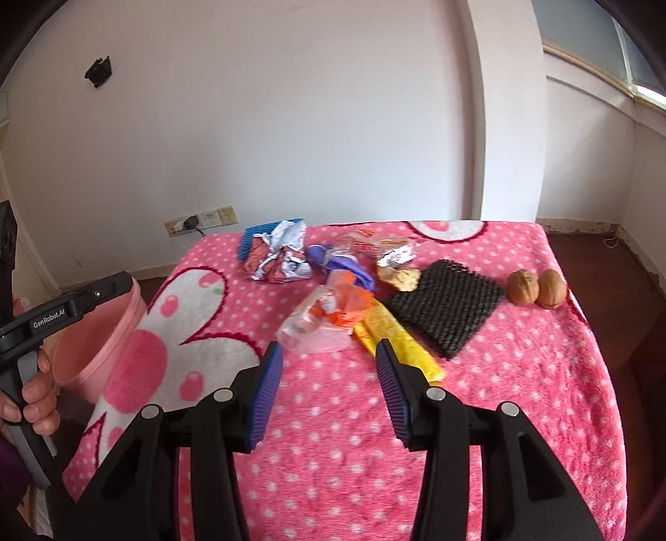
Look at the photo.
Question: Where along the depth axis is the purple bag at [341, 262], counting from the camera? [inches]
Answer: 9.5 in.

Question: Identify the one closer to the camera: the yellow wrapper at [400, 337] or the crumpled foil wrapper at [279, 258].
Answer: The yellow wrapper.

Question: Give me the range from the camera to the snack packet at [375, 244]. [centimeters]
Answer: 23.7 cm.

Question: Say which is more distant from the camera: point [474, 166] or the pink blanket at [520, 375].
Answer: Point [474, 166].

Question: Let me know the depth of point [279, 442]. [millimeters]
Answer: 154 mm.

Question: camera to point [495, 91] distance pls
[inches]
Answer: 19.1 in.

